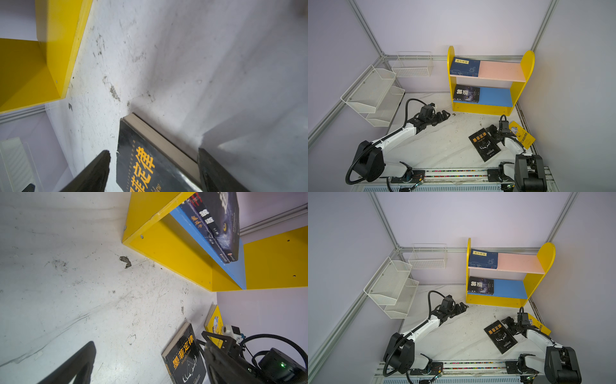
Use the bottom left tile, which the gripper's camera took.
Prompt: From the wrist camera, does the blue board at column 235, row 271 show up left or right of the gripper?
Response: Right.

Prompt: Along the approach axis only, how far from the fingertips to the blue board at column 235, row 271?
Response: About 274 millimeters.

